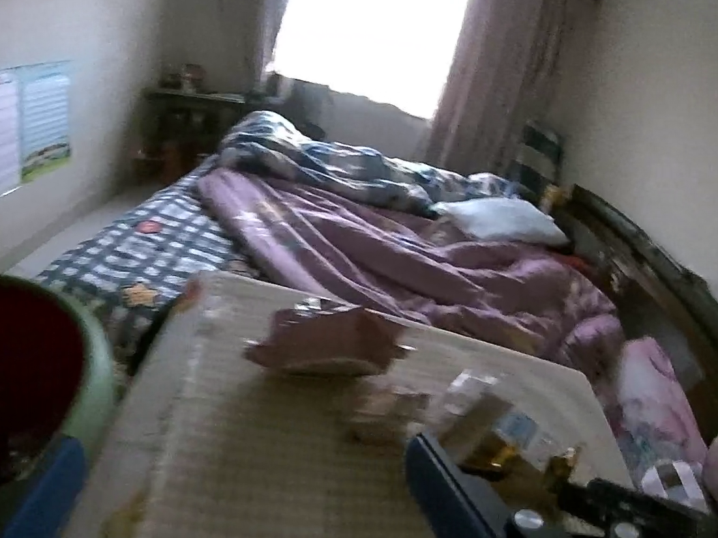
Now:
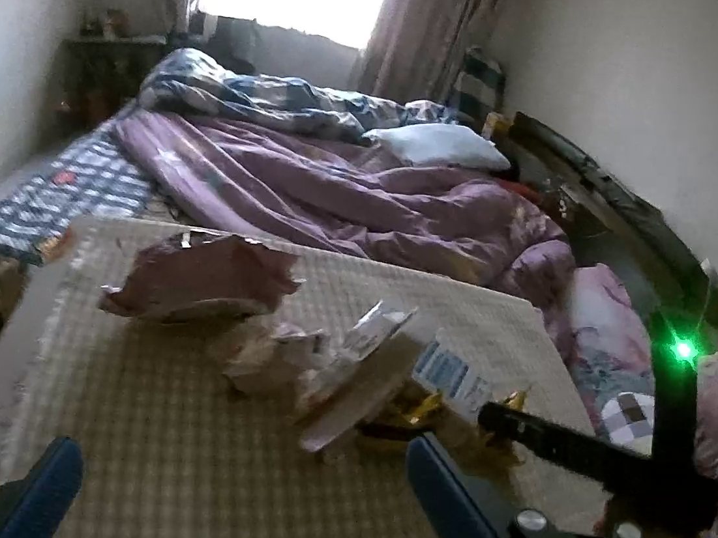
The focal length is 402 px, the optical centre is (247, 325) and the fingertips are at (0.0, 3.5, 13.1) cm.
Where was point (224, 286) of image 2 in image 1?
[348, 348]
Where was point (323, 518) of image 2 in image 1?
out of view
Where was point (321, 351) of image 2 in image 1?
[424, 407]
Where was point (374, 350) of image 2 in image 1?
[472, 407]
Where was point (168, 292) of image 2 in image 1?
[303, 349]
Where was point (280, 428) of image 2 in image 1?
[389, 468]
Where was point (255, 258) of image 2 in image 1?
[375, 327]
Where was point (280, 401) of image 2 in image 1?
[388, 446]
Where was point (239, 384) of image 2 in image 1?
[359, 430]
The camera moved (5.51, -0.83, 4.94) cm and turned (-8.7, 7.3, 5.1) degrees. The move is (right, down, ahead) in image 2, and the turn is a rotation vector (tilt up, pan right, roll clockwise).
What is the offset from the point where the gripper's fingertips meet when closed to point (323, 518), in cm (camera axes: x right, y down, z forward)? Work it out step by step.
Match in image 1: out of view, so can't triangulate
Estimated depth ≈ 20.3 cm
Right of the camera ≈ 4.3 cm
Down from the camera ≈ 10.8 cm
From the fingertips = (right, down, depth) − fingertips = (4.3, 10.8, 20.3) − (0.0, 3.5, 13.1) = (4.3, 7.3, 7.2) cm
Between the fingers? no
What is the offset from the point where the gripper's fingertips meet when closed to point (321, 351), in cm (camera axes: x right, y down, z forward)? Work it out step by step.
Match in image 1: (424, 407)
Lens distortion: too large to triangulate
Estimated depth ≈ 25.0 cm
Right of the camera = (x − centre x) × depth / focal length = (321 − 247) × 25.0 / 402 = 4.6 cm
Down from the camera = (y − centre y) × depth / focal length = (351 − 325) × 25.0 / 402 = 1.6 cm
From the fingertips = (right, down, depth) − fingertips = (4.6, 1.6, 25.0) − (0.0, 3.5, 13.1) = (4.6, -1.9, 11.9) cm
Between the fingers? no
